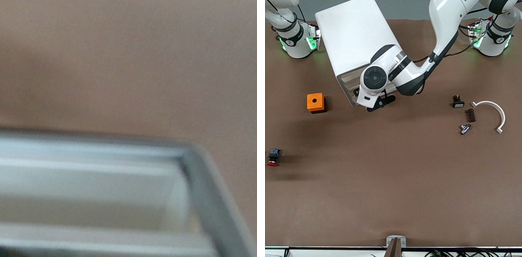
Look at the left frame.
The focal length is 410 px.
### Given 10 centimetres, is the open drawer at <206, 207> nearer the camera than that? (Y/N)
N

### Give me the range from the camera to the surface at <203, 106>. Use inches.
About 10.7 inches from the camera.

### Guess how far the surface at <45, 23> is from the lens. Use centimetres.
Estimated at 23.1 centimetres.

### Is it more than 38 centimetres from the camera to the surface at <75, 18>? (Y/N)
N

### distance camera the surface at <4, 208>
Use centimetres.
I'd say 26.4 centimetres.

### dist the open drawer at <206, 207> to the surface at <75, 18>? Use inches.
About 5.2 inches.

